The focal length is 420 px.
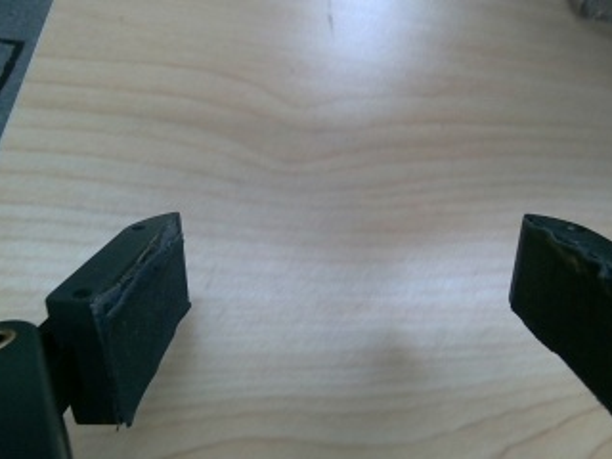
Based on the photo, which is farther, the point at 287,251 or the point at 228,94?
the point at 228,94

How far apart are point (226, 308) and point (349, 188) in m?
0.057

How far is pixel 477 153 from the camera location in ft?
0.522

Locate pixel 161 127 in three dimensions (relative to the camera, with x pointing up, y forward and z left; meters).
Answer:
(0.034, 0.138, 0.048)

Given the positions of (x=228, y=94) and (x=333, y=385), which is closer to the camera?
(x=333, y=385)

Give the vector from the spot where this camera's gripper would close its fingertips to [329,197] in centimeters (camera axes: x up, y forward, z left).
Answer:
(1.3, 2.7, 0.2)

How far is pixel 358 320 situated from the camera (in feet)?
0.404

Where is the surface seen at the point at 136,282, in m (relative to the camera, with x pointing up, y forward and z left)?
(-0.009, 0.073, 0.030)

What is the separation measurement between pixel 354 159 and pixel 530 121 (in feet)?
0.274

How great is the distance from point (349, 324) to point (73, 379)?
0.247ft

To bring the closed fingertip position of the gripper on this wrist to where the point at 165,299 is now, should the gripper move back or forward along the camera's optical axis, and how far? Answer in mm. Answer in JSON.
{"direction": "back", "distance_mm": 27}

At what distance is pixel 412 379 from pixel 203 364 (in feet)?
0.193

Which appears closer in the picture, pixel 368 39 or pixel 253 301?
pixel 253 301

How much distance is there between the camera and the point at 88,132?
0.133m

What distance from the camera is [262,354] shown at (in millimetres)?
114

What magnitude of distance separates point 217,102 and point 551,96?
145 millimetres

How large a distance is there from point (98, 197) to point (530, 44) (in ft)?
0.652

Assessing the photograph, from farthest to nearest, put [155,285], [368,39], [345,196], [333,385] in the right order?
[368,39]
[345,196]
[333,385]
[155,285]

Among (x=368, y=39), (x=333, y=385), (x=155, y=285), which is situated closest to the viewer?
(x=155, y=285)

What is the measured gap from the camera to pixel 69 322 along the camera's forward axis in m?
0.063

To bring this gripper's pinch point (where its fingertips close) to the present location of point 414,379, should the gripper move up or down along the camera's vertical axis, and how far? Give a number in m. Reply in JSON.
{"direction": "down", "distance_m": 0.041}

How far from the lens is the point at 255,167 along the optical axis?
138 millimetres

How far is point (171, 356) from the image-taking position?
0.110 metres

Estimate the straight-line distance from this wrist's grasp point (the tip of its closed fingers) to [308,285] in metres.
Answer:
0.022

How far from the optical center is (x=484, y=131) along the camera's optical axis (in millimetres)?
165

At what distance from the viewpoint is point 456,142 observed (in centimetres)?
15.9

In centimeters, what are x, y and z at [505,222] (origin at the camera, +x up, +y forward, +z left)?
(0.2, 14.8, -7.1)
